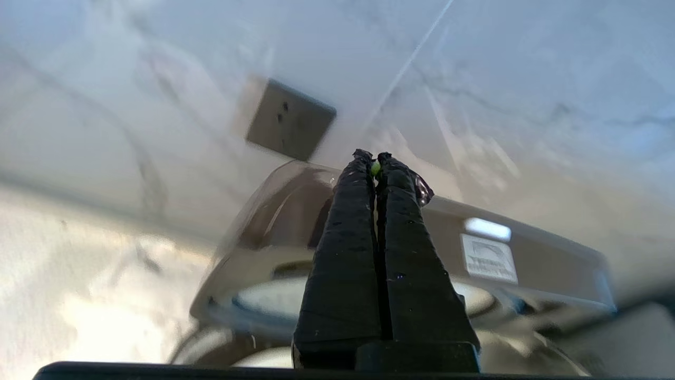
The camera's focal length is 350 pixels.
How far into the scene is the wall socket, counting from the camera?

17.0 inches

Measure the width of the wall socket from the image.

3.5 inches

